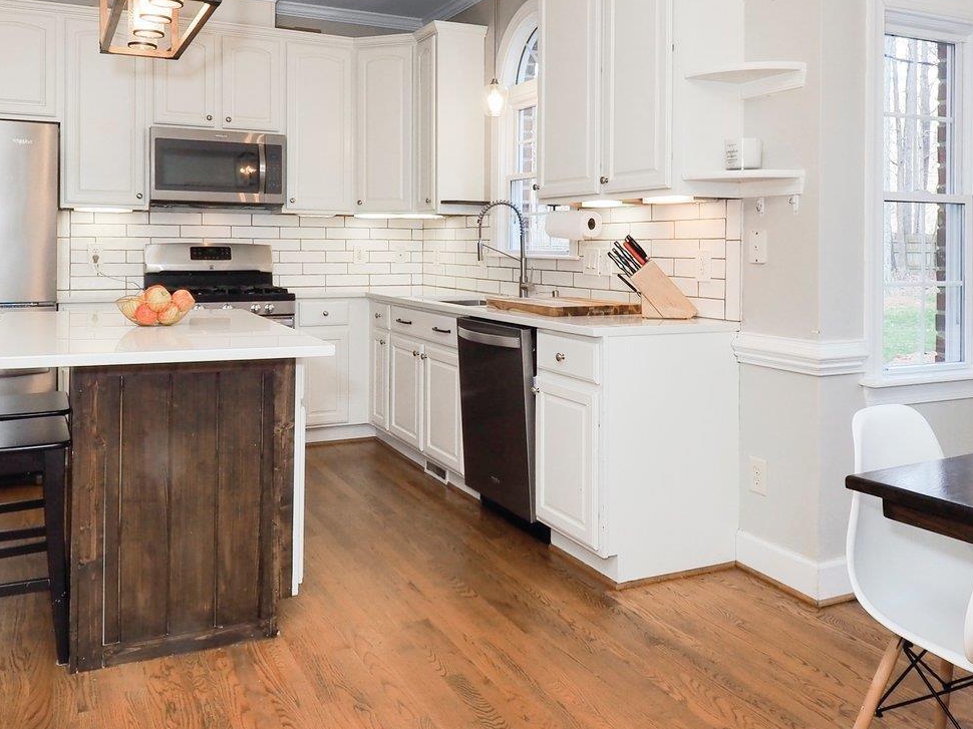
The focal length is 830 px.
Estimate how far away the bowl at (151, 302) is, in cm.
309.5
